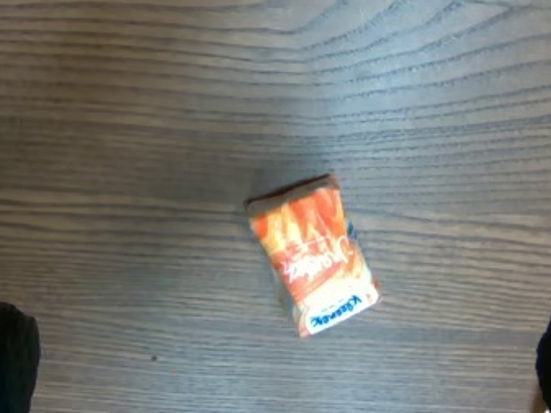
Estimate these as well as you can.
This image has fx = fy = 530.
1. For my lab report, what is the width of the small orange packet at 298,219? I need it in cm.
Around 4.4 cm.
